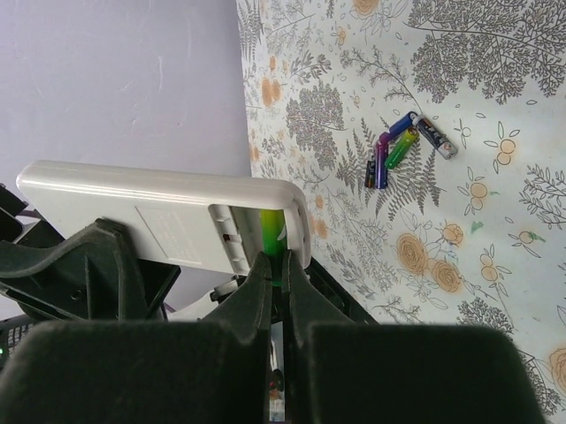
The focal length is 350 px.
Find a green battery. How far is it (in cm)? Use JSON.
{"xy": [409, 136], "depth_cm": 27.8}
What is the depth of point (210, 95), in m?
0.68
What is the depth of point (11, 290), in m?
0.21
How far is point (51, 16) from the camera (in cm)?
53.5
